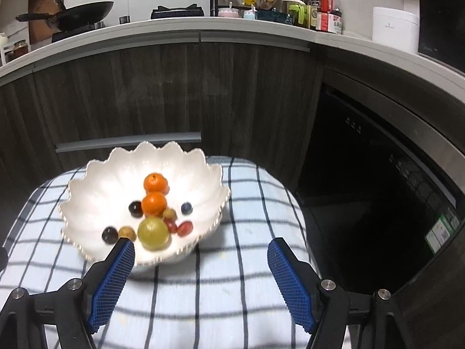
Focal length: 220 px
Q1. Compared with the right side of the image, does the left side show less or more of the yellow-green grape at (154, 236)?
A1. more

Q2. Scanning the image left to right, which of the dark appliance at (373, 198) or the blueberry at (185, 209) would the arm reach last?
A2. the dark appliance

Q3. If something were placed exactly halfway between the dark appliance at (373, 198) and the blueberry at (185, 209), would it appear to the left of the dark appliance at (373, 198)?
A3. yes

Q4. Suppose two copies of the yellow-green grape at (154, 236) slid sideways at the same speed in opposite directions. Which way, left or right, is the one that exits the photo first going?
A4. left

